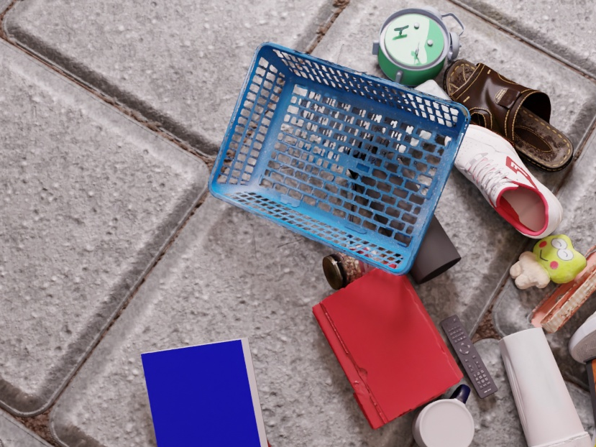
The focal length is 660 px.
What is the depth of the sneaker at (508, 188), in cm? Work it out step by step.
Opposite edges: (465, 133), (553, 230)
Real size parallel to the image plane ~ 21.2 cm
Apparent size = sqrt((553 - 465)**2 + (230 - 133)**2) = 131 px
Depth = focal length * real size / apparent size = 660 * 21.2 / 131 = 106.8 cm
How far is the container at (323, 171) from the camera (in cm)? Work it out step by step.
Opposite edges: (232, 115), (441, 193)
Real size parallel to the image plane ~ 34.3 cm
Apparent size = sqrt((441 - 232)**2 + (193 - 115)**2) = 223 px
Depth = focal length * real size / apparent size = 660 * 34.3 / 223 = 101.5 cm
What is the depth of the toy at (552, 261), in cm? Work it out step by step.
Opposite edges: (518, 288), (573, 246)
Real size parallel to the image plane ~ 11.2 cm
Apparent size = sqrt((573 - 518)**2 + (288 - 246)**2) = 69 px
Depth = focal length * real size / apparent size = 660 * 11.2 / 69 = 107.1 cm
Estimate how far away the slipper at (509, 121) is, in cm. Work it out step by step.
Opposite edges: (449, 66), (573, 153)
Real size parallel to the image plane ~ 25.8 cm
Apparent size = sqrt((573 - 449)**2 + (153 - 66)**2) = 151 px
Depth = focal length * real size / apparent size = 660 * 25.8 / 151 = 112.8 cm
